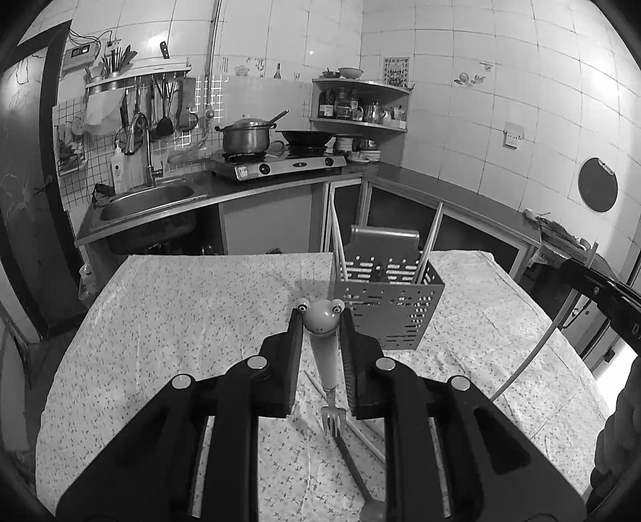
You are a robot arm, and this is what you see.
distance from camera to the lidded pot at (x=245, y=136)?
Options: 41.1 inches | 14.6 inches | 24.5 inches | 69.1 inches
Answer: 41.1 inches
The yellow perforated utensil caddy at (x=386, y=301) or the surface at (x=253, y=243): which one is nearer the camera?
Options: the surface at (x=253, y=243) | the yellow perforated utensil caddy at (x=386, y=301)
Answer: the yellow perforated utensil caddy at (x=386, y=301)
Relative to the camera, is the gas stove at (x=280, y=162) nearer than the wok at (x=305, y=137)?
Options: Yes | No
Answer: Yes
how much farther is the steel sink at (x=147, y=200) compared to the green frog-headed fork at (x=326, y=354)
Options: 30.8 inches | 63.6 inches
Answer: 30.8 inches
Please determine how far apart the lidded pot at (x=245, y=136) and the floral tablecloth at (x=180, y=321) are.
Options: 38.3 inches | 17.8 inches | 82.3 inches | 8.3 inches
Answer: 38.3 inches
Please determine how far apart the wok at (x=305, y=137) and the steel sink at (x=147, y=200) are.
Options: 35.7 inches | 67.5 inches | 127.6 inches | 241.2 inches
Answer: 35.7 inches
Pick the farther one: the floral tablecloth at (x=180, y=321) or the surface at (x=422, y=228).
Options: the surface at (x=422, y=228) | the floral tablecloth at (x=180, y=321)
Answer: the surface at (x=422, y=228)
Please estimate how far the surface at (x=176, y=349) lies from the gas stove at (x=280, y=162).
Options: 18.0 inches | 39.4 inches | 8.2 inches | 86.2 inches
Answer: 39.4 inches
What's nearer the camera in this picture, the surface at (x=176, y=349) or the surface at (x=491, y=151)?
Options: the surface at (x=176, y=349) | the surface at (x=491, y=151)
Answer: the surface at (x=176, y=349)
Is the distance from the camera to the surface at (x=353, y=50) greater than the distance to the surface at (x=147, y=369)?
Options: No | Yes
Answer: Yes
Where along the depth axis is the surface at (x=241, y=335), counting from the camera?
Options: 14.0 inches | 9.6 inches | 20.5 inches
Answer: 14.0 inches
